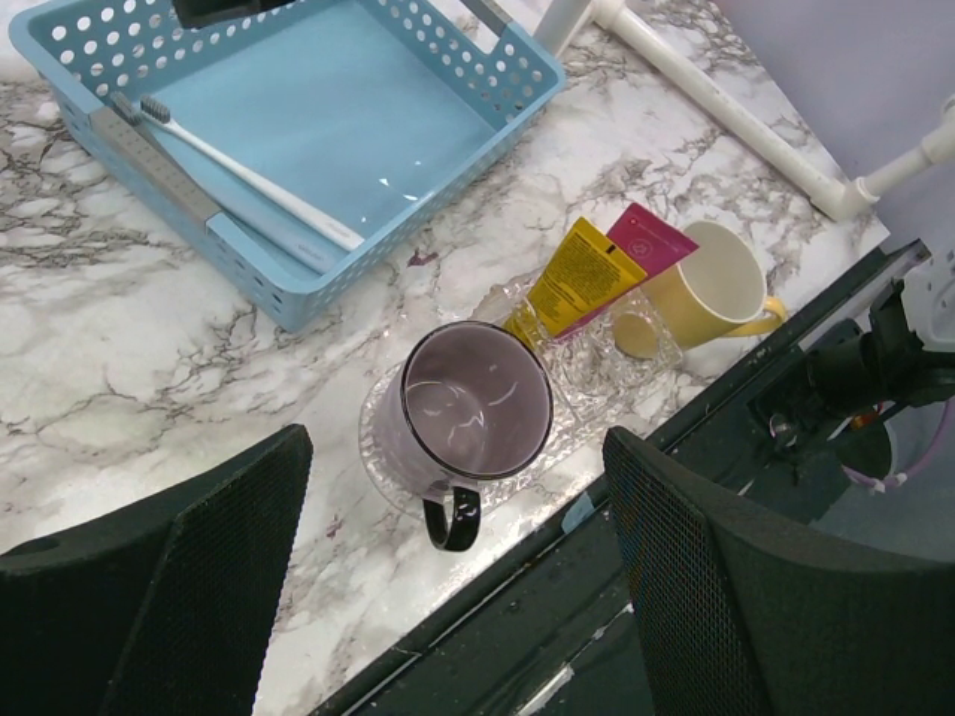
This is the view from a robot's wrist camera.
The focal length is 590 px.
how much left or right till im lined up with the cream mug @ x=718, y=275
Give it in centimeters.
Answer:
Approximately 18.6 cm to the right.
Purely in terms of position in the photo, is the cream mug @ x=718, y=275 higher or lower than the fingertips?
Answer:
The cream mug @ x=718, y=275 is higher in the photo.
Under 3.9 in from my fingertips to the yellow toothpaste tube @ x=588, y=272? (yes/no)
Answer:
no
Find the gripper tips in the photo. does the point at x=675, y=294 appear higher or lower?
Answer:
The point at x=675, y=294 is higher in the photo.
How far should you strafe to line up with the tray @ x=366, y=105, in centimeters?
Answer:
Roughly 8.7 cm to the left for the tray @ x=366, y=105.
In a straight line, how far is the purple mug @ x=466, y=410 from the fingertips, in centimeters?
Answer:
Around 24.6 cm to the purple mug @ x=466, y=410.
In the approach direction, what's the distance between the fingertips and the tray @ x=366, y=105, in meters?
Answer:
The tray @ x=366, y=105: 0.383 m.
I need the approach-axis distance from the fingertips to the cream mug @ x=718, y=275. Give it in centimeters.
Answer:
I'd say 25.4 cm.
